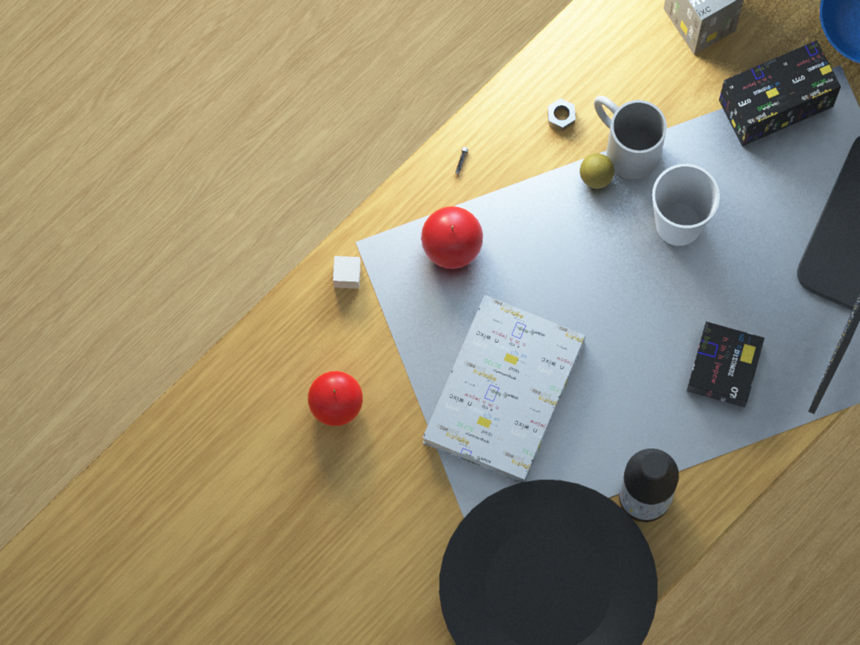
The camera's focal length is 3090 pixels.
Distance from the book at (504, 389) to the plate at (547, 570)? Approximately 0.22 metres.
please estimate depth for the spot at (658, 637) Approximately 4.40 metres.
Could you estimate how far the book at (504, 389) is from the camera? Approximately 3.67 metres.
what is distance of the bottle at (648, 485) to the camera Approximately 3.53 metres.
